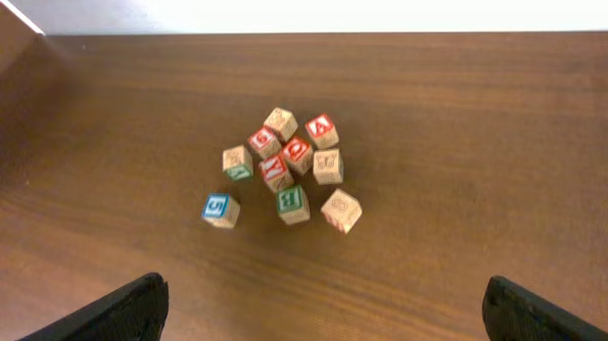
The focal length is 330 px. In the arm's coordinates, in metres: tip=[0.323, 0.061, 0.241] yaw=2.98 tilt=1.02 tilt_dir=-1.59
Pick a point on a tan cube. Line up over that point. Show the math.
Tan cube: at (341, 210)
Where the gripper would land: below the image
Error right in the image ≈ -0.034 m
Error up in the image ≈ 0.137 m
Image right, in the arm's axes = (cos(yaw), sin(yaw)) = (cos(2.98), sin(2.98)) = (-0.987, 0.161)
Image up, in the arm's axes = (-sin(yaw), cos(yaw)) = (-0.161, -0.987)
Move = error right × image right + error up × image up = -0.034 × (-0.987, 0.161) + 0.137 × (-0.161, -0.987) = (0.012, -0.141) m
Target = tip + move = (0.323, 0.061) + (0.012, -0.141) = (0.335, -0.080) m
Distance to move = √(0.012² + (-0.141)²) = 0.142 m
Lined up before the move (within 0.02 m)? 0.142 ≥ 0.02, so no
